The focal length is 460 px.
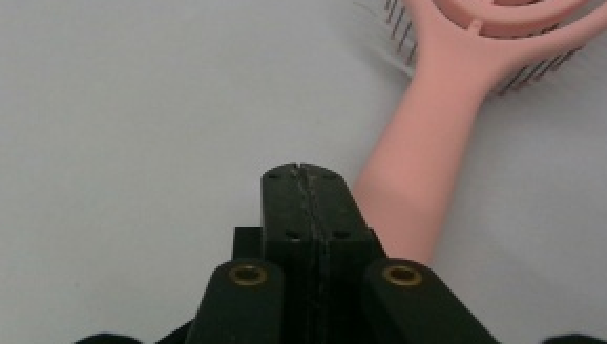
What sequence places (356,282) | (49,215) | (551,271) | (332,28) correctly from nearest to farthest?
(356,282) → (551,271) → (49,215) → (332,28)

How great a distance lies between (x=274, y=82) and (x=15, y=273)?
0.11m

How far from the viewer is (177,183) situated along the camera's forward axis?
150 mm

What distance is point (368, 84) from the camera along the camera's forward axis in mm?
163

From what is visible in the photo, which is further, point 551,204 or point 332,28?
point 332,28

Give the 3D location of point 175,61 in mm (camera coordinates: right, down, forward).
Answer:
(-51, -44, 177)

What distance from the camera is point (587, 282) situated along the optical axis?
126mm

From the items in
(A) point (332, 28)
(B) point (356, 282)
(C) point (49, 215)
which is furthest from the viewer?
(A) point (332, 28)

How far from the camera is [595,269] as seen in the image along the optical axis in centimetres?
12.7

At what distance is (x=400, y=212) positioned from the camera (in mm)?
95

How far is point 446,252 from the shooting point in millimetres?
132

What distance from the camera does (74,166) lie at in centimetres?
15.8

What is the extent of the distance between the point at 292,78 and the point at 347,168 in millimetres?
42

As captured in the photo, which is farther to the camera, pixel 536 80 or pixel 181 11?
pixel 181 11

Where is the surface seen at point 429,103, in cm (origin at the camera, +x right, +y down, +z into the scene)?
(3.4, -1.8, 12.7)

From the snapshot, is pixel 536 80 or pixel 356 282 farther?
pixel 536 80

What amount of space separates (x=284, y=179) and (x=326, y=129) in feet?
0.17

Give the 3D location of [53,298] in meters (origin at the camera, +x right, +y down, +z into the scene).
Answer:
(-0.078, 0.040, 0.135)

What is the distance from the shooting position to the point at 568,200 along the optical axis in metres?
0.14

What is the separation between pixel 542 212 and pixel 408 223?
6.2 cm

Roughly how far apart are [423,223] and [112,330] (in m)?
0.09

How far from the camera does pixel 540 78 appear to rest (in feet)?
0.52

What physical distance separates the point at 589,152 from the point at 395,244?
8.5cm
